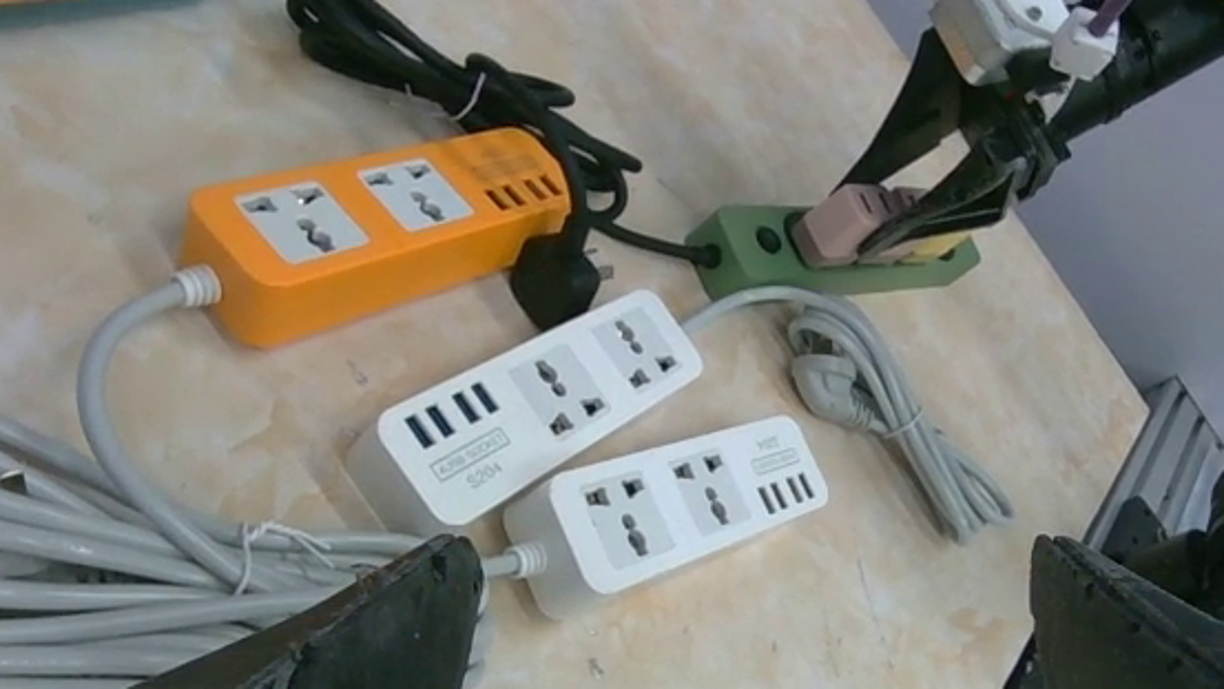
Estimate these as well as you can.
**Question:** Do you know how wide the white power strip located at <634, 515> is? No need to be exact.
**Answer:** 5 centimeters.

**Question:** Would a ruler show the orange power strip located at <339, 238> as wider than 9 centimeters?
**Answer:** No.

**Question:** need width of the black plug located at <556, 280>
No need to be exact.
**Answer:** 4 centimeters.

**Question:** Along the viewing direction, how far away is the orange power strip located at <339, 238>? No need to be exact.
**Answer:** 34 centimeters.

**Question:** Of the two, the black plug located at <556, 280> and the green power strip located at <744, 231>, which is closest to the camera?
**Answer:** The black plug.

